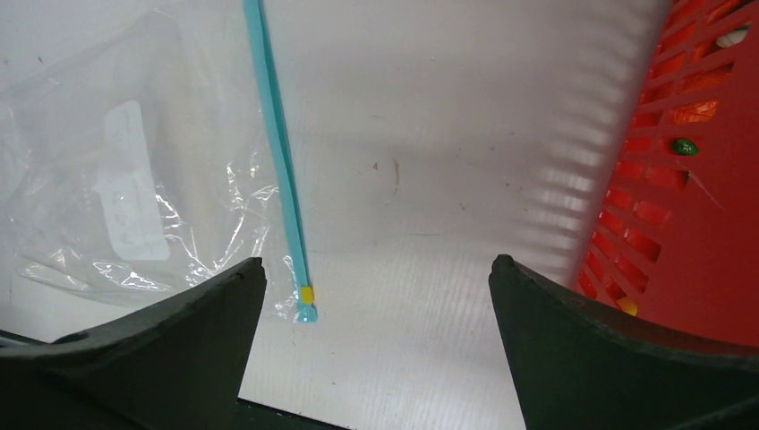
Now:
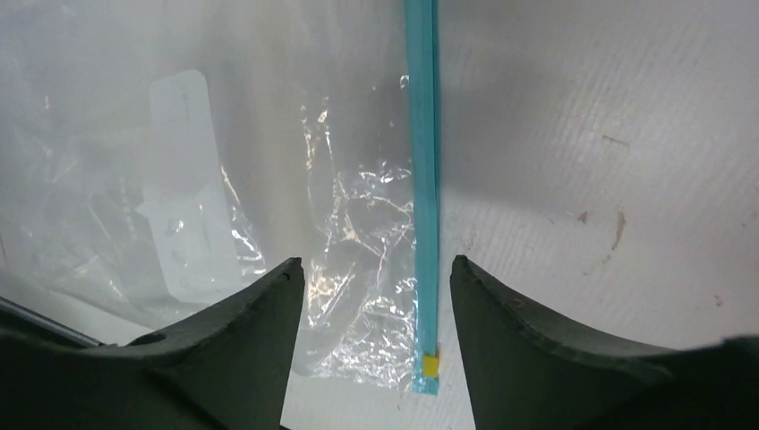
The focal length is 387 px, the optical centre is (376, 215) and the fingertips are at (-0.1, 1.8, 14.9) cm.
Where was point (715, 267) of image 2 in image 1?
[453, 185]
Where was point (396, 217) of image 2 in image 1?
[266, 183]
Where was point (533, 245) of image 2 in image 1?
[352, 190]
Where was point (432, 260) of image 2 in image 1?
[292, 210]
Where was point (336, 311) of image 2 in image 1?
[234, 255]
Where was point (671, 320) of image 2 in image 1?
[442, 226]
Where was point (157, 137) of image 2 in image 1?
[107, 149]
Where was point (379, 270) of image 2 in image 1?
[261, 224]
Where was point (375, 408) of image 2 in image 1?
[277, 346]
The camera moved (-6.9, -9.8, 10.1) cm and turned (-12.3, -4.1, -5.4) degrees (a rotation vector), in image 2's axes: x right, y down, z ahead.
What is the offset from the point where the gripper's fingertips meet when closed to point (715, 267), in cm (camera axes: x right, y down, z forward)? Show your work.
Same point in image 1: (453, 185)
Lens distortion: small
With the camera's turn undone = (453, 185) rotated by (12.3, 4.1, 5.4) degrees = (493, 107)
Disparity in x = 493 − 715 = -222 px
Pixels from centre = 493 − 376 = 117 px
Depth = (focal length × move right − pixels from centre × move ahead) ÷ disparity = (387 × (-6.9) − 117 × 10.1) ÷ (-222) = (-2670.3 − 1181.7) ÷ (-222) = -3852 ÷ (-222) = 17.4 cm
Right of the camera ≈ 15.6 cm
Down from the camera ≈ 2.4 cm
From the fingertips = (right, down, depth) − fingertips = (15.6, 2.4, 17.4) − (-0.1, 1.8, 14.9) = (15.7, 0.6, 2.5) cm
Between the fingers? no
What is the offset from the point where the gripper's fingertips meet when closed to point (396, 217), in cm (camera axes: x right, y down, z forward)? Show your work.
Same point in image 1: (266, 183)
Lens distortion: small
With the camera's turn undone = (266, 183) rotated by (12.3, 4.1, 5.4) degrees = (299, 89)
Disparity in y = 89 − 217 = -128 px
Pixels from centre = 89 − 215 = -126 px
Depth = (focal length × move down − pixels from centre × move ahead) ÷ disparity = (387 × (-9.8) − (-126) × 10.1) ÷ (-128) = (-3792.6 − (-1272.6)) ÷ (-128) = -2520 ÷ (-128) = 19.7 cm
Right of the camera = (x − centre x) × depth ÷ focal length = (396 − 376) × 19.7 ÷ 387 = 1.0 cm
Down from the camera = (y − centre y) × depth ÷ focal length = (217 − 215) × 19.7 ÷ 387 = 0.1 cm
From the fingertips = (right, down, depth) − fingertips = (1.0, 0.1, 19.7) − (-0.1, 1.8, 14.9) = (1.1, -1.7, 4.8) cm
Between the fingers? no
